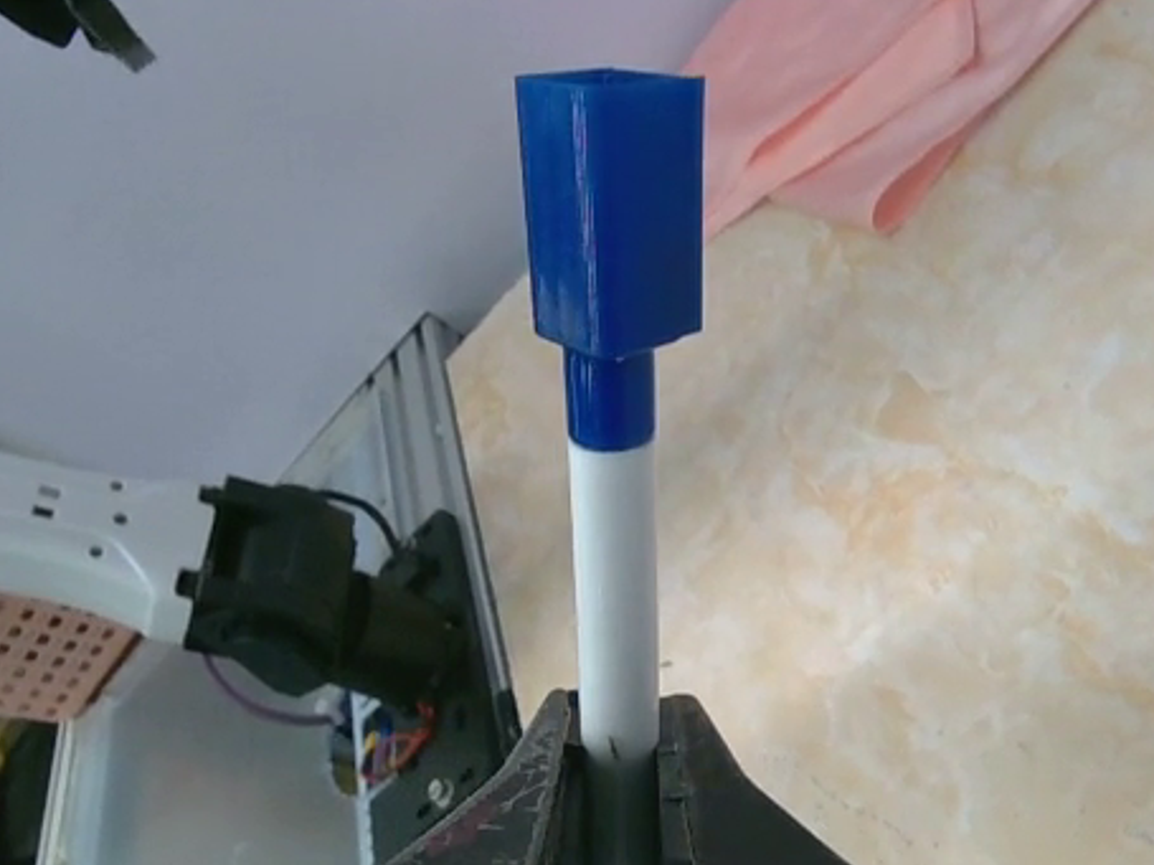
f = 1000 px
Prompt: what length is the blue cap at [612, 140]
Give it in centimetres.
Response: 2.3 centimetres

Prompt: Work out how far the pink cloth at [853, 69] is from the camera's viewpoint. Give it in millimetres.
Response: 508 millimetres

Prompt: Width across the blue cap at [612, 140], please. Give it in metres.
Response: 0.016 metres

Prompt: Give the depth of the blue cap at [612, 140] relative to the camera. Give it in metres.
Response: 0.082 metres

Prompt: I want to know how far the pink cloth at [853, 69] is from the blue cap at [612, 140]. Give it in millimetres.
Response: 492 millimetres

